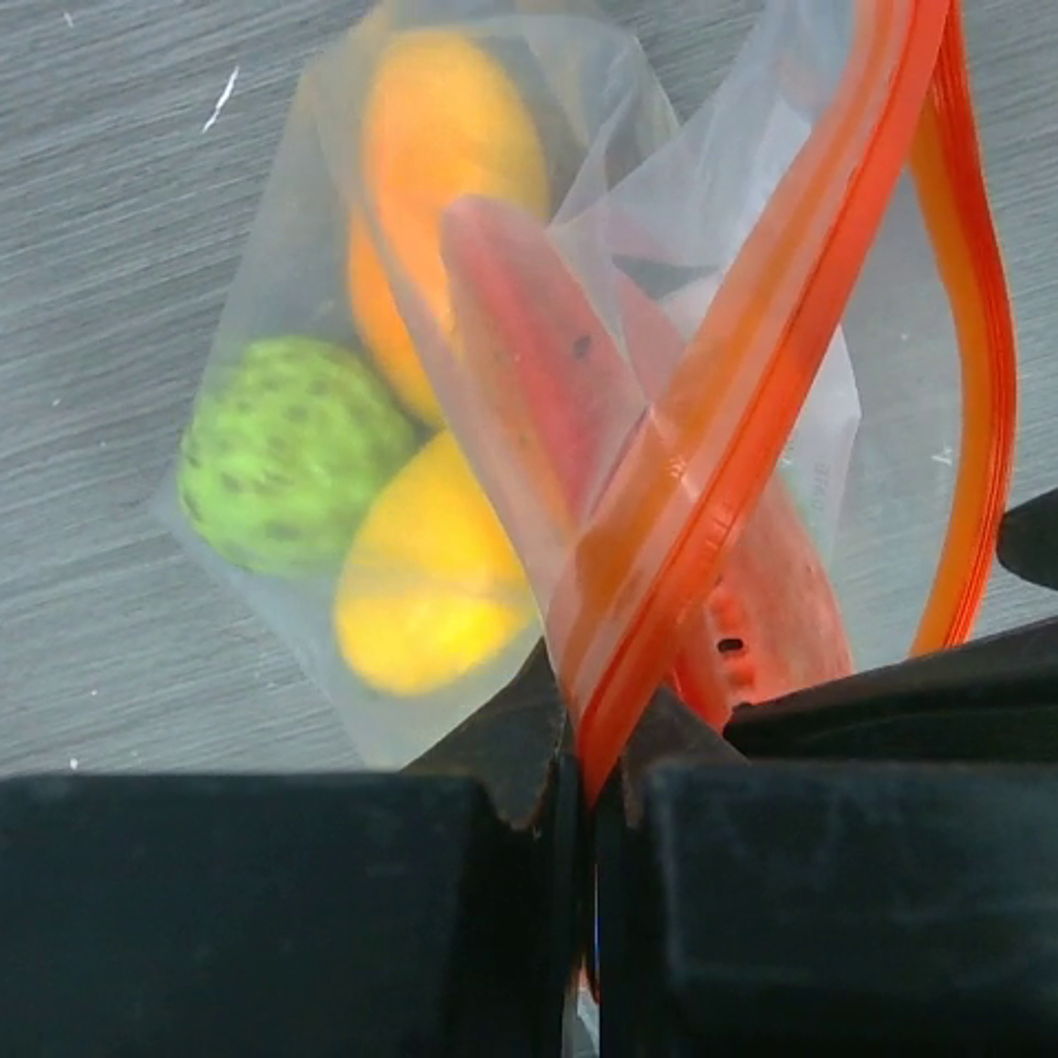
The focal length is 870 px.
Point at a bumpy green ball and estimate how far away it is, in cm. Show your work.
Pixel: (294, 441)
Edges: (218, 553), (352, 356)
Size in the image = sqrt((352 - 218)^2 + (553 - 356)^2) = 238 px
True size: about 9.3 cm
Distance = focal length * true size / size in the image = 870 * 9.3 / 238 = 34.0 cm
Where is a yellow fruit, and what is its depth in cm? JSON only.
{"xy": [450, 133], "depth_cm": 29.9}
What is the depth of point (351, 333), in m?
0.320
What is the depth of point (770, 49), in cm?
30.0
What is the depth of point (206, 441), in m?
0.324
